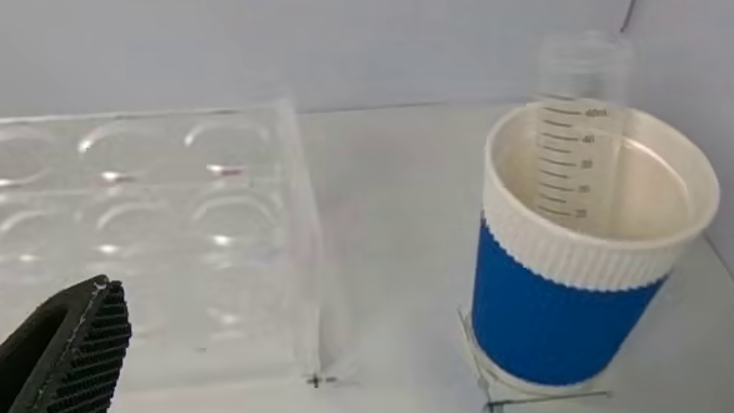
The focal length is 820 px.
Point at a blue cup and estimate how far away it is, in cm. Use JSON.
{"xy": [587, 243], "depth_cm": 24.5}
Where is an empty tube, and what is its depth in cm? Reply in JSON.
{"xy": [582, 124], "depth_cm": 29.4}
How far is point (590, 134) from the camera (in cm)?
29.4
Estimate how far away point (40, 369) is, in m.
0.10
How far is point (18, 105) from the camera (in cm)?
39.7
